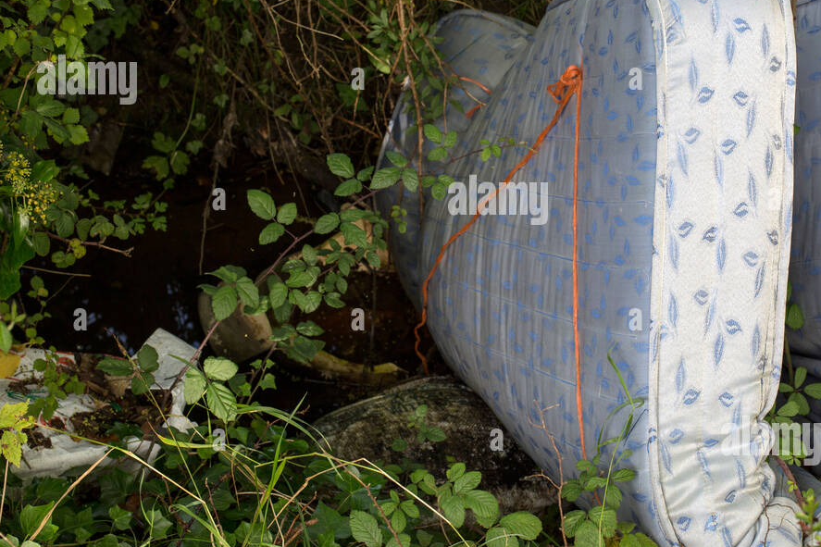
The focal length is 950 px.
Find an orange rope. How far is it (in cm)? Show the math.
Pixel: (563, 97)
Edges: (566, 68), (581, 454)
Span in pixels = √((581 − 566)² + (454 − 68)²) = 386 px
Actual span ≈ 58.9 cm
Depth = focal length × actual span ÷ span in pixels = 950 × 58.9 ÷ 386 = 145.0 cm
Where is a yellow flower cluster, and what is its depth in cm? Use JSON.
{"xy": [3, 173], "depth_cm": 129.4}
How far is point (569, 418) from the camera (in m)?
1.410
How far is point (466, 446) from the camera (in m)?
1.713
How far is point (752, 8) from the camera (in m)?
1.287
